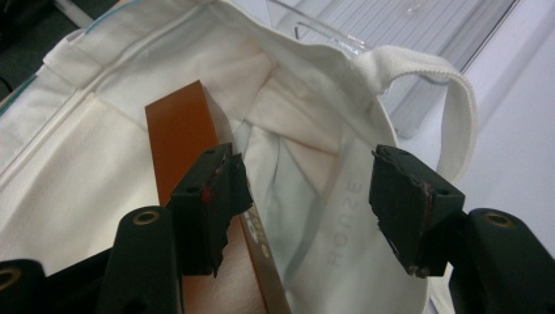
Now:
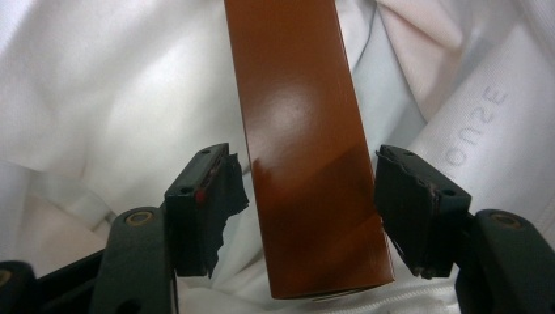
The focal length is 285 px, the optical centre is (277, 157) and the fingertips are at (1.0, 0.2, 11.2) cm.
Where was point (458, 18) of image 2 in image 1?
[334, 132]
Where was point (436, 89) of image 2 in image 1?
[328, 185]
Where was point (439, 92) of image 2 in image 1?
[331, 187]
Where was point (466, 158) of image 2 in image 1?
[347, 239]
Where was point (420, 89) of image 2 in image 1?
[320, 187]
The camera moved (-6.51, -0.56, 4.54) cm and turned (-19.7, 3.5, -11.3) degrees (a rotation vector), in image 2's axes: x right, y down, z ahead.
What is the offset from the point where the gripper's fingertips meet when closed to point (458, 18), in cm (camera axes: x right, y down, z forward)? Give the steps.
In image 1: (334, 132)
Lens distortion: small
With the camera's turn undone = (334, 132) rotated by (19.7, -3.5, 11.3) degrees = (334, 39)
Parallax in x = 334 - 458 = -124 px
Pixels from centre = 334 - 277 = 57 px
Depth = (focal length * move right - pixels from centre * move ahead) / parallax = (285 * (-6.51) - 57 * 4.54) / (-124) = (-1855.35 - 258.78) / (-124) = -2114.13 / (-124) = 17.0 cm
Right of the camera: about 10.9 cm
Down from the camera: about -8.4 cm
Offset = (right, down, depth) - fingertips = (10.9, -8.4, 17.0) - (1.0, 0.2, 11.2) = (9.9, -8.6, 5.8) cm
Is that point where the fingertips would close? no
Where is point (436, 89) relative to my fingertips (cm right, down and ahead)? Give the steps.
In image 1: (328, 185)
Lens distortion: small
With the camera's turn undone = (328, 185) rotated by (19.7, -3.5, 11.3) degrees = (314, 94)
Parallax in x = 314 - 436 = -122 px
Pixels from centre = 314 - 277 = 37 px
Depth = (focal length * move right - pixels from centre * move ahead) / parallax = (285 * (-6.51) - 37 * 4.54) / (-122) = (-1855.35 - 167.98) / (-122) = -2023.33 / (-122) = 16.6 cm
Right of the camera = (x - centre x) * depth / focal length = (436 - 277) * 16.6 / 285 = 9.3 cm
Down from the camera = (y - centre y) * depth / focal length = (89 - 157) * 16.6 / 285 = -4.0 cm
Offset = (right, down, depth) - fingertips = (9.3, -4.0, 16.6) - (1.0, 0.2, 11.2) = (8.3, -4.2, 5.4) cm
Is that point where the fingertips would close? no
